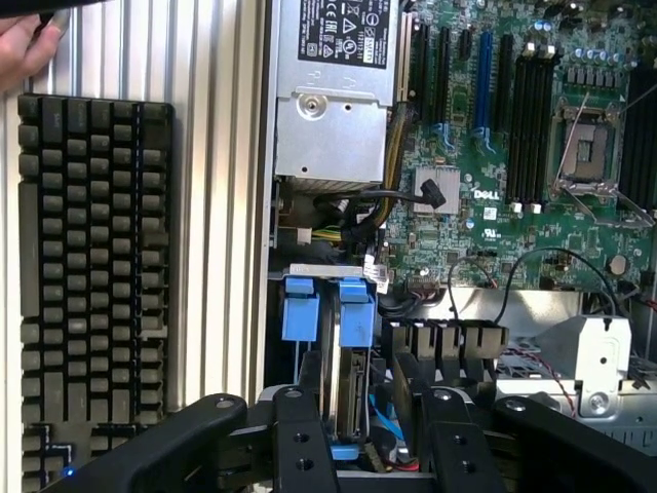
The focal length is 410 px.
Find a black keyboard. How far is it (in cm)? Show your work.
Location: (94, 161)
Endpoints: (22, 293), (167, 293)
Size in the image = 167 − 22 = 145 px
Actual size ≈ 12.1 cm
Distance from the camera = focal length × actual size / size in the image = 410 × 12.1 / 145 = 34.2 cm
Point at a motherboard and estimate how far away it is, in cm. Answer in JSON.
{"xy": [507, 74], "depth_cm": 38.7}
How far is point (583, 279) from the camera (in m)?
0.421
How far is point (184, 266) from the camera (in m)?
0.389
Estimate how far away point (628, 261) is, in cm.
42.3
